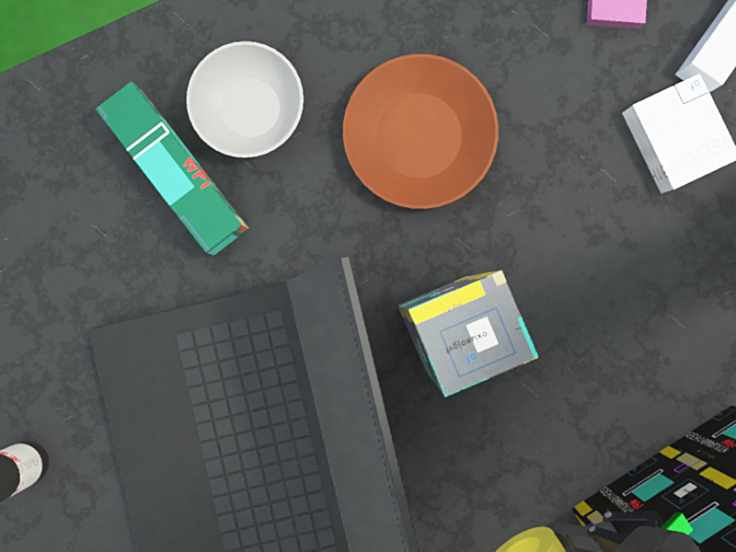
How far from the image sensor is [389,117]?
0.711 meters

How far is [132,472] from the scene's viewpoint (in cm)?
69.4

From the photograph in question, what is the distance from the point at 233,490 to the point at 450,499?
0.734 ft

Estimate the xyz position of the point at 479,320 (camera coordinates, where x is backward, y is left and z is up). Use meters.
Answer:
(-0.516, -0.085, -0.034)

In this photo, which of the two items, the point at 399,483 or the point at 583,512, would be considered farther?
the point at 583,512

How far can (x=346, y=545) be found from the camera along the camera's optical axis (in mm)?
692

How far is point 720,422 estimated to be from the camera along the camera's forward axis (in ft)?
2.246

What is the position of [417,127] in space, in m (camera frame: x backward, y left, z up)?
(-0.711, -0.052, 0.156)

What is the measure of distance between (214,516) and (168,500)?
0.164 feet

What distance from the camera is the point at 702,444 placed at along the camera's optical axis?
2.182 feet

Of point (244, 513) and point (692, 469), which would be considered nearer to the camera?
point (692, 469)

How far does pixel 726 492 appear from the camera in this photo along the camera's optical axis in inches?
22.32

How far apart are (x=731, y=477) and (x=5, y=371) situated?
2.317 feet

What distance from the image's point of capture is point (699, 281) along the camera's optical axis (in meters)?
0.710

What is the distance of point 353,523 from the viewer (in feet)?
2.127

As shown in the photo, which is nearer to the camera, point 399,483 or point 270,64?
point 399,483

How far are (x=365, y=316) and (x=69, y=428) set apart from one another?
1.083 ft
